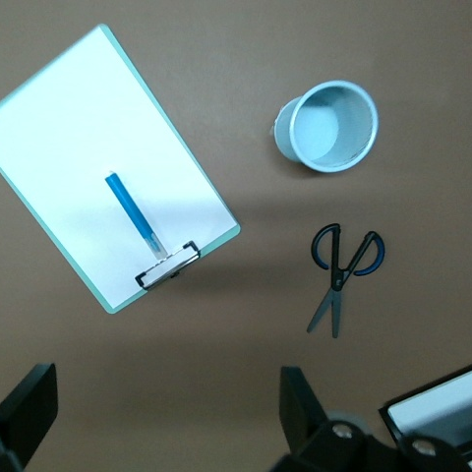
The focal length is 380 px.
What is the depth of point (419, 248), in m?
0.509
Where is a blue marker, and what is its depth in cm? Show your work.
Pixel: (130, 206)
Edge pixels: (109, 175), (164, 259)
Size in pixels = √((164 − 109)² + (259 − 175)²) = 100 px
True size ≈ 13.0 cm
Distance = focal length × true size ÷ size in pixels = 380 × 13.0 ÷ 100 = 49.4 cm
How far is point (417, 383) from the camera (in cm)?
55.4
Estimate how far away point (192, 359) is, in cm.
55.3
